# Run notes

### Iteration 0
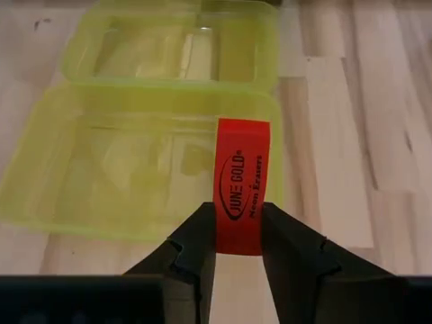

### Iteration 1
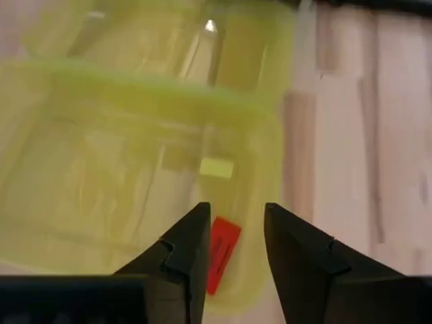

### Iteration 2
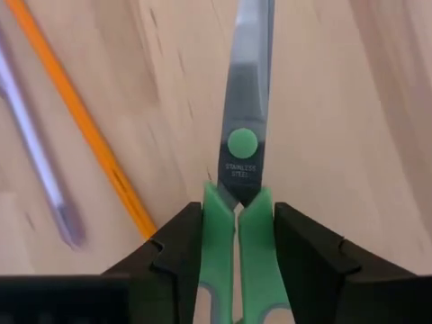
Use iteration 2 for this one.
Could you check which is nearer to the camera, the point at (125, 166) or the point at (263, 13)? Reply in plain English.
the point at (263, 13)
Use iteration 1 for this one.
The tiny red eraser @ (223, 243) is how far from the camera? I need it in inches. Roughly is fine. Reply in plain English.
Around 8 inches.
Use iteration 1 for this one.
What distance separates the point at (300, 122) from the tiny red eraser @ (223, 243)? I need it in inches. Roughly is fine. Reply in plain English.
5 inches or so.
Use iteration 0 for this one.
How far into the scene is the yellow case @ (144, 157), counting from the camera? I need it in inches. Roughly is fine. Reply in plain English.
Around 11 inches.
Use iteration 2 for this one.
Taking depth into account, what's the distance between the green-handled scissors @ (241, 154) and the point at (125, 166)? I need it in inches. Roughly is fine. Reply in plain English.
They're about 3 inches apart.
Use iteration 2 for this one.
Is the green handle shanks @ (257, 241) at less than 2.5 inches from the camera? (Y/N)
N
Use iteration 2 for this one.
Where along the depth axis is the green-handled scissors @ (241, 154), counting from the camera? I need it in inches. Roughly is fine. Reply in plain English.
About 4 inches from the camera.
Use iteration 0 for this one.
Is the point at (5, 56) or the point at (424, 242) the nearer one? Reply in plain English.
The point at (424, 242), by the look of it.
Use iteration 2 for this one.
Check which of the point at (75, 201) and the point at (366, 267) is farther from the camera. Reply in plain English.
That would be the point at (75, 201).
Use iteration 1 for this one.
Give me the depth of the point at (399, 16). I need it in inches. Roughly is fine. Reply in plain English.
Around 13 inches.
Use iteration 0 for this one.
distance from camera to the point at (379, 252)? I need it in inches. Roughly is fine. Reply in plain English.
About 9 inches from the camera.
